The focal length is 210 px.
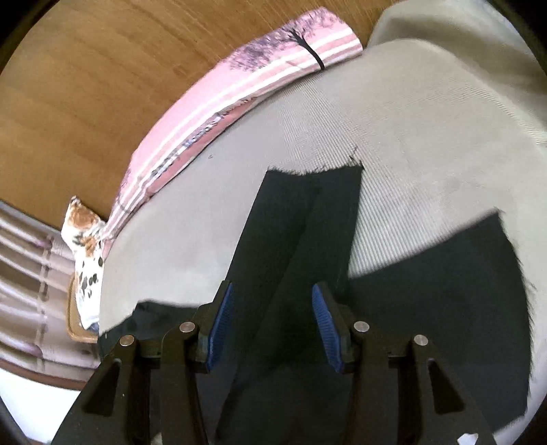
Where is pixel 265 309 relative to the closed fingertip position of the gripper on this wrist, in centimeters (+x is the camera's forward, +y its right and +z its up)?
(5.9, -0.8, -3.6)

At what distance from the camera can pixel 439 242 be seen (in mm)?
125

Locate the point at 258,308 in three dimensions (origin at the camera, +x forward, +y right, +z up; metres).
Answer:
(0.192, -0.013, -0.073)

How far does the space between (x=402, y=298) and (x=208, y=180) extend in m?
0.324

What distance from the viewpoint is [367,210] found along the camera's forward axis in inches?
6.77

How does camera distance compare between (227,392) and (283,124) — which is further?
(283,124)

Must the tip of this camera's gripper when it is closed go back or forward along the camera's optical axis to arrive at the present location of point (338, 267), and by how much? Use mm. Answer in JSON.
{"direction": "forward", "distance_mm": 39}

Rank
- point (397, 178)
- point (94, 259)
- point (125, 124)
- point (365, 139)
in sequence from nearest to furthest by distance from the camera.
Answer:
1. point (397, 178)
2. point (365, 139)
3. point (125, 124)
4. point (94, 259)

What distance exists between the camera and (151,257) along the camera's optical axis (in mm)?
380

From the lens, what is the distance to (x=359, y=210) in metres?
0.176

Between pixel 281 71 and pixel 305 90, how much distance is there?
0.168ft

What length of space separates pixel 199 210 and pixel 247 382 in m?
0.255

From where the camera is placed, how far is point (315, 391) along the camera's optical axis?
0.135m

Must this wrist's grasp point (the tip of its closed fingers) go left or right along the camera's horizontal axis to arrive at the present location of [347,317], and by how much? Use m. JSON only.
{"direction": "right", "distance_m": 0.032}

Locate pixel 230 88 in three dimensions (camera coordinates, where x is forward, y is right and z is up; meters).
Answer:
(0.292, -0.071, 0.243)

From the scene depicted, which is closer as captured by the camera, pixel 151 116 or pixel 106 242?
pixel 151 116

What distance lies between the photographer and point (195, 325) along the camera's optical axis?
0.080 m

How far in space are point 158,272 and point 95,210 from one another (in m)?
0.749

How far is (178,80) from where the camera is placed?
37.9 cm

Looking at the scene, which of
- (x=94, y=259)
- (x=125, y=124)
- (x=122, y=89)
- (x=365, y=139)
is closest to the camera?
(x=365, y=139)

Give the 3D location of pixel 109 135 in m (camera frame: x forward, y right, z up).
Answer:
(0.455, -0.505, 0.301)

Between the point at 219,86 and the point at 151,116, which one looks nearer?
the point at 219,86

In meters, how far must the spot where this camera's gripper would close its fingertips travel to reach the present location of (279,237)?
0.087

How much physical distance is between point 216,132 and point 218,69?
13.0 cm

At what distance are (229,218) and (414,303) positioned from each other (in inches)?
9.06

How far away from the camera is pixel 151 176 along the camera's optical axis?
0.408 metres

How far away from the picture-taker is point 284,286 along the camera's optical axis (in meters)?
0.187
